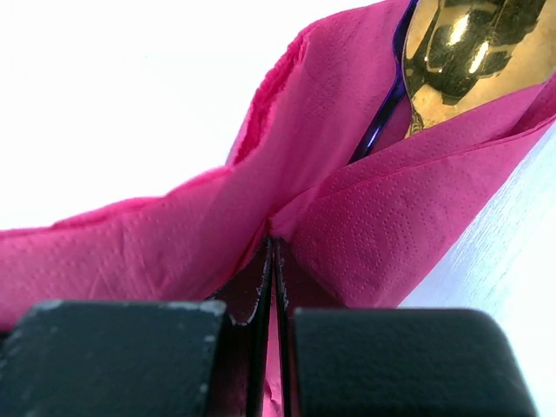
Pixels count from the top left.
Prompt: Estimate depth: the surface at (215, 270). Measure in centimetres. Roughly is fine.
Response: 15

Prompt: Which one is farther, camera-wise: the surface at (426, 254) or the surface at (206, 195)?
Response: surface at (206, 195)

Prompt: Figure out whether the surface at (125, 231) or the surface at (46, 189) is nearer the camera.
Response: surface at (125, 231)

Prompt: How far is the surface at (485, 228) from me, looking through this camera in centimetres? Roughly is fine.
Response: 11

